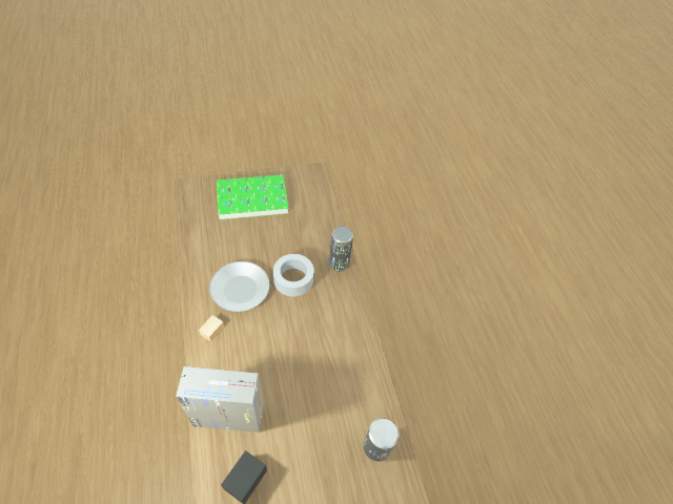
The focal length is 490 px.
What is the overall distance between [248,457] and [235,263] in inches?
21.46

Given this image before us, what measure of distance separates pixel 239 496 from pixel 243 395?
0.729 ft

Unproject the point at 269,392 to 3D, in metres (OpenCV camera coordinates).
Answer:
(-0.166, 0.349, 1.227)

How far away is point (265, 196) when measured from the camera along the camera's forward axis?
1.568 m

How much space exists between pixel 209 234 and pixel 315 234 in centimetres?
32.3

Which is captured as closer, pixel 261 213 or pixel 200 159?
pixel 261 213

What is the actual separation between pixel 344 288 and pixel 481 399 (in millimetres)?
857

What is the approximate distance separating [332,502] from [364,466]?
0.343 ft

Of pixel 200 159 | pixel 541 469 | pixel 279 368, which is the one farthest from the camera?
pixel 200 159

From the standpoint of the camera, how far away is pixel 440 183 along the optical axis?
256.2 centimetres

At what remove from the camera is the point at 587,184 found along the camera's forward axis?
262.9cm

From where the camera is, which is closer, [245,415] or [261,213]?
[245,415]

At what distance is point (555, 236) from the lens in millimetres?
2402

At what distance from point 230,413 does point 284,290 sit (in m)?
0.402

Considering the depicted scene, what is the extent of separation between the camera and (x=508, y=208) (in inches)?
98.04

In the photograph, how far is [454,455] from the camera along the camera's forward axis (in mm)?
1773

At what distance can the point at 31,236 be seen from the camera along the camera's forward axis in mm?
2202

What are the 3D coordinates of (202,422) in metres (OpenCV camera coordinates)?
(-0.309, 0.393, 1.134)

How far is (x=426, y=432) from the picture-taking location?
1814mm

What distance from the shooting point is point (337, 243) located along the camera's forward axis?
134.1 cm

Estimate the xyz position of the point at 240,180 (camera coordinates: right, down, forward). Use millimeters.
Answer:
(-313, -234, 1603)

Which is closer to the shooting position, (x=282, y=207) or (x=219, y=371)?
(x=219, y=371)

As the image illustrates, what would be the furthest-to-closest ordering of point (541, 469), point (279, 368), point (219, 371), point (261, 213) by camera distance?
point (541, 469) → point (261, 213) → point (279, 368) → point (219, 371)
